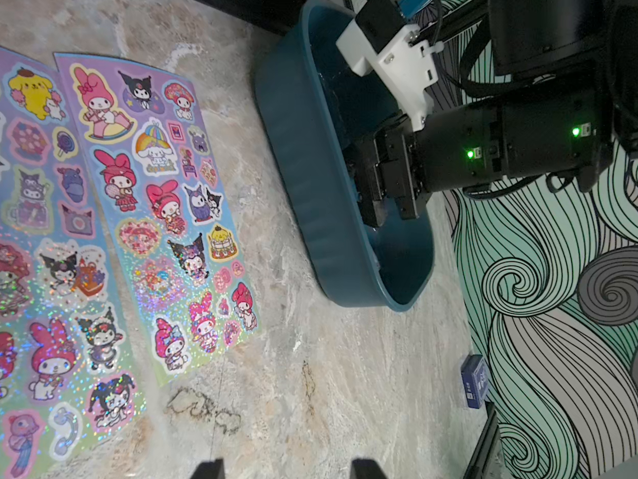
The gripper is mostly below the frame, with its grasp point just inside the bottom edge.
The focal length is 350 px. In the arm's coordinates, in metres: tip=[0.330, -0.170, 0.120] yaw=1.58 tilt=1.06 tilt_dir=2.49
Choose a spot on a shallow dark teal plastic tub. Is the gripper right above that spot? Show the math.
Shallow dark teal plastic tub: at (319, 105)
Spot straight below the gripper: (115, 436)
Error right in the image ≈ 0.091 m
Error up in the image ≈ 0.206 m
Image right, in the arm's axes = (cos(yaw), sin(yaw)) = (cos(1.58), sin(1.58)) = (-0.009, 1.000)
Image up, in the arm's axes = (-sin(yaw), cos(yaw)) = (-1.000, -0.009)
Move = error right × image right + error up × image up = 0.091 × (-0.009, 1.000) + 0.206 × (-1.000, -0.009) = (-0.207, 0.089) m
New position = tip + move = (0.330, -0.170) + (-0.207, 0.089) = (0.123, -0.081) m
Distance to move = √((-0.207)² + 0.089²) = 0.225 m
Lined up (within 0.02 m)? 0.225 ≥ 0.02, so no
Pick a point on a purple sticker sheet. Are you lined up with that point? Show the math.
Purple sticker sheet: at (152, 169)
Spot straight below the gripper: (115, 436)
Error right in the image ≈ -0.001 m
Error up in the image ≈ 0.137 m
Image right, in the arm's axes = (cos(yaw), sin(yaw)) = (cos(1.58), sin(1.58)) = (-0.009, 1.000)
Image up, in the arm's axes = (-sin(yaw), cos(yaw)) = (-1.000, -0.009)
Move = error right × image right + error up × image up = -0.001 × (-0.009, 1.000) + 0.137 × (-1.000, -0.009) = (-0.137, -0.002) m
New position = tip + move = (0.330, -0.170) + (-0.137, -0.002) = (0.193, -0.172) m
Distance to move = √((-0.137)² + (-0.002)²) = 0.137 m
Lined up (within 0.02 m)? 0.137 ≥ 0.02, so no
